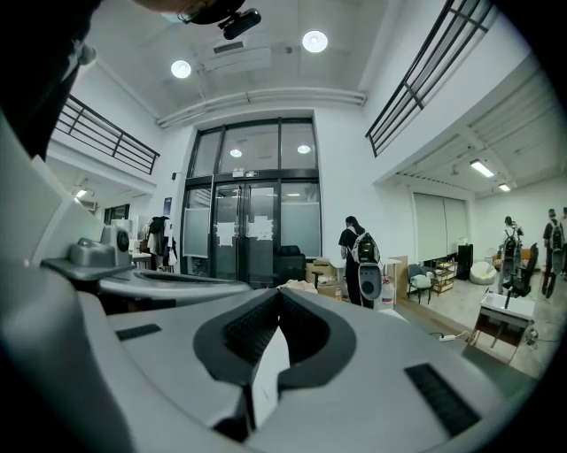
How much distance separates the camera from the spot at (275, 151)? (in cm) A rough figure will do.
Somewhere near 309 cm.

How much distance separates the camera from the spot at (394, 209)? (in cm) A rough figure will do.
Somewhere near 249 cm.

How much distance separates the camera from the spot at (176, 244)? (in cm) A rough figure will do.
Somewhere near 282 cm.

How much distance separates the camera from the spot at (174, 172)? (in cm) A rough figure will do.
Somewhere near 288 cm.

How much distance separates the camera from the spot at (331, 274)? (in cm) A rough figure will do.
Somewhere near 211 cm.

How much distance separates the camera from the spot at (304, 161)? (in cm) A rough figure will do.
Somewhere near 304 cm.

